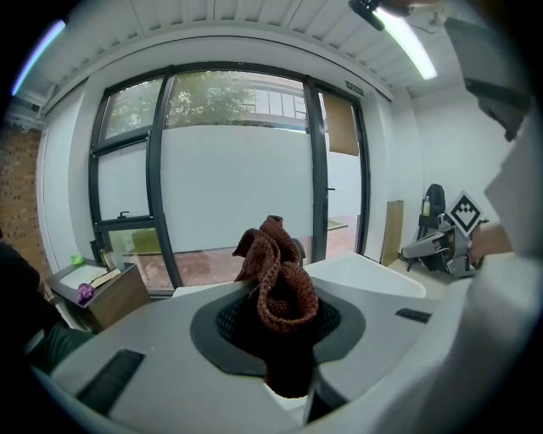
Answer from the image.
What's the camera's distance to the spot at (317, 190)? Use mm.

1336 millimetres

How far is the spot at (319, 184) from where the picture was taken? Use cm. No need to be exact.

133 centimetres

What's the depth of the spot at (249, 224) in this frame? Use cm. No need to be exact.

121 centimetres

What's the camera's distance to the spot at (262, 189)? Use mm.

1199 millimetres

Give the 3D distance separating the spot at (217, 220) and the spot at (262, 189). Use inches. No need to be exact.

20 inches

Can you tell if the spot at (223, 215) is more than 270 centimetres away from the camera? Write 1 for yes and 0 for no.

0

